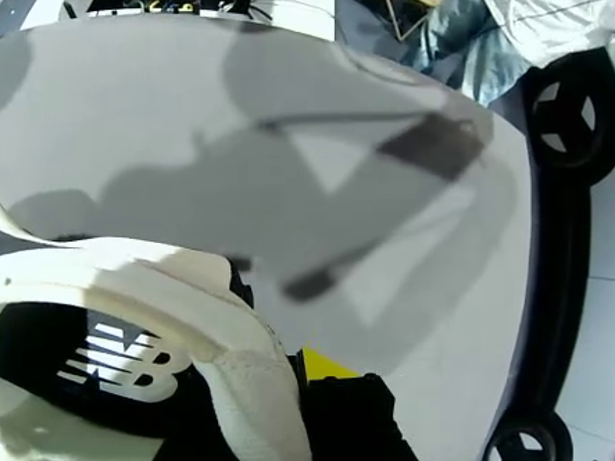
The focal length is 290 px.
farther from viewpoint the point at (168, 171) vs the point at (364, 313) = point at (364, 313)
the point at (231, 71) vs the point at (381, 182) farther = point at (381, 182)
d(the point at (364, 313), the point at (111, 193)) (centimeters) = 32
